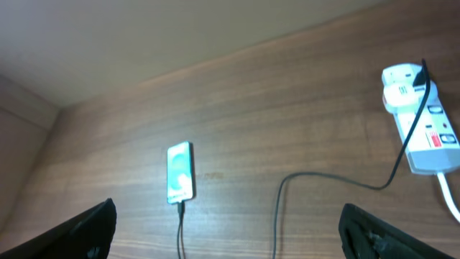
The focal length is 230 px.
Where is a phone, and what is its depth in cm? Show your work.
Location: (180, 165)
Opposite edges: (180, 143), (180, 201)
Span in the image = 201 - 143 = 58 px
Real span ≈ 14.8 cm
Depth = focal length · real span / span in the image = 230 · 14.8 / 58 = 58.7 cm
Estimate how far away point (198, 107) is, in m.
0.65
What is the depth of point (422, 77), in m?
0.38
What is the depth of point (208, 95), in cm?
65.5
